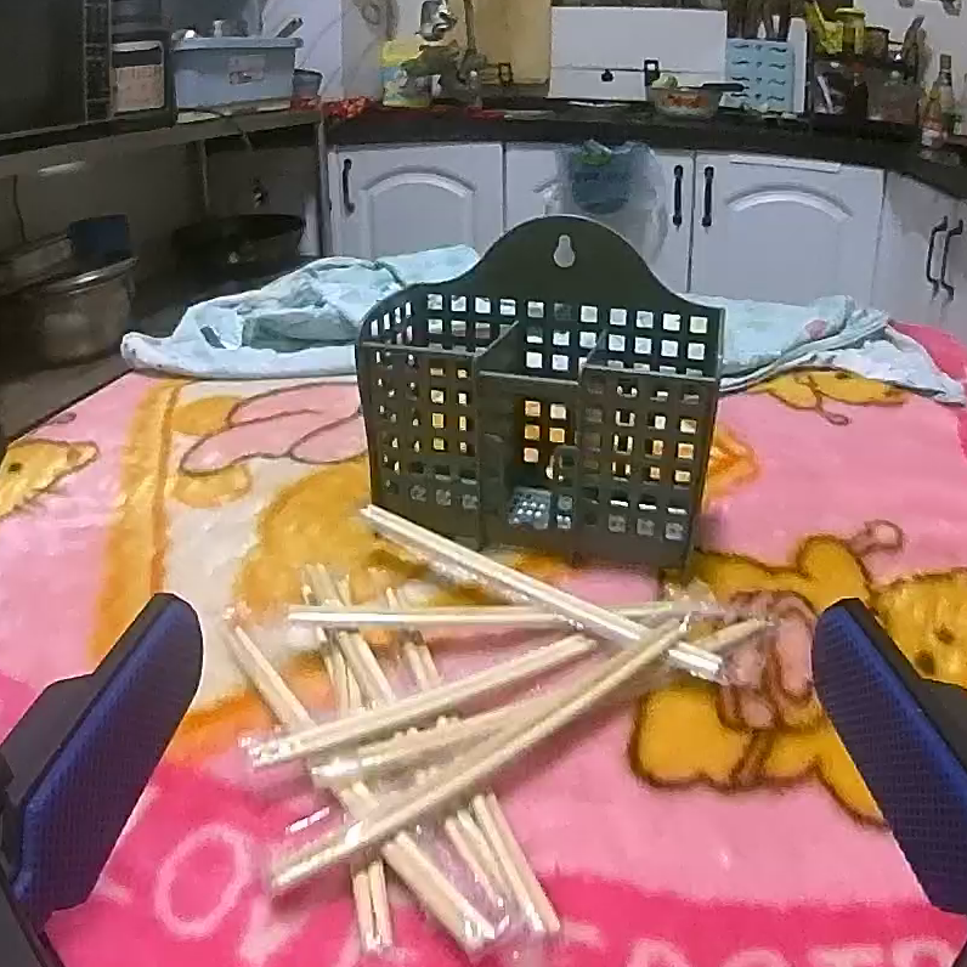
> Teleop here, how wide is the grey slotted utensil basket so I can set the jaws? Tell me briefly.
Around 6.9 in, I'd say.
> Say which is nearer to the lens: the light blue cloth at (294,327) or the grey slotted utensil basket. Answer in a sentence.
The grey slotted utensil basket is the nearer one.
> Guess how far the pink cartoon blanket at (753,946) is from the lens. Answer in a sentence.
It's 7.0 in away.
